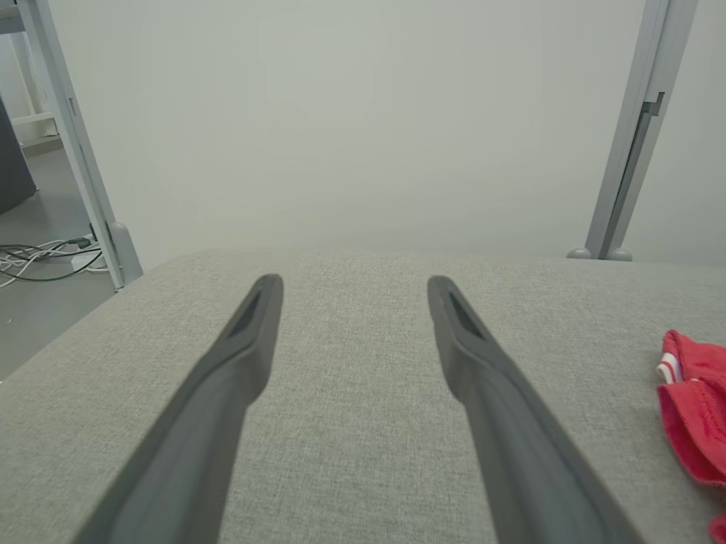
the surface at x=102, y=97 depth estimate - 742 mm
the surface at x=274, y=75 depth estimate - 644 mm
the surface at x=238, y=519 depth estimate - 181 mm
the surface at x=4, y=107 depth estimate - 1653 mm
the surface at x=377, y=518 depth estimate - 178 mm
the surface at x=583, y=363 depth estimate - 254 mm
the surface at x=70, y=348 z distance from camera - 317 mm
